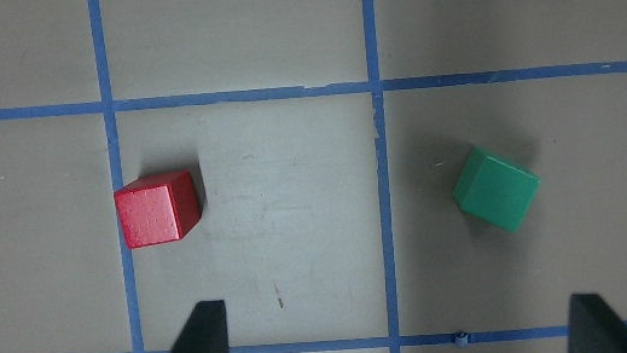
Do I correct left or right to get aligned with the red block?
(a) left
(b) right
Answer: a
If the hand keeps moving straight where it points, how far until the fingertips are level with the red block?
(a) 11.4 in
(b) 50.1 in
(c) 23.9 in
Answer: a
